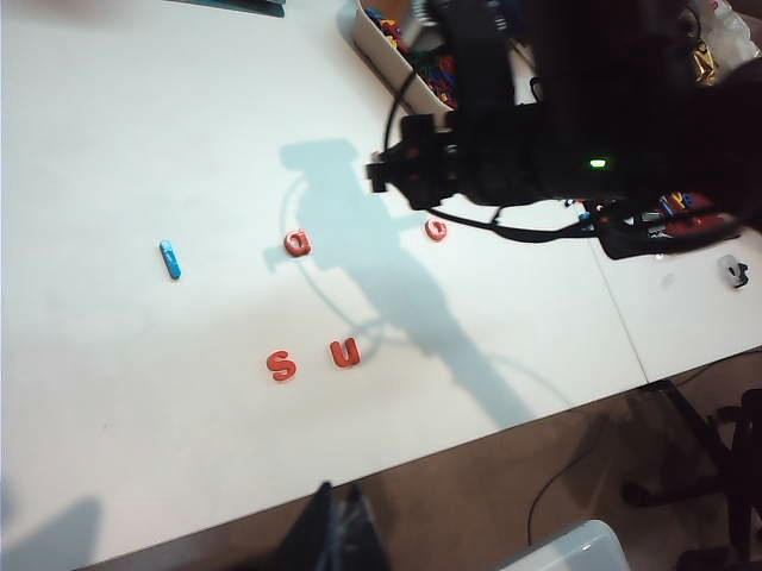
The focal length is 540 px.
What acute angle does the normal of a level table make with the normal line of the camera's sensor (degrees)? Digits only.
36
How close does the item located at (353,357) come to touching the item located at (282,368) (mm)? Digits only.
35
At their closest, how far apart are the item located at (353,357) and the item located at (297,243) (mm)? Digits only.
83
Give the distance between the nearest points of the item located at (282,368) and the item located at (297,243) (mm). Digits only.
90
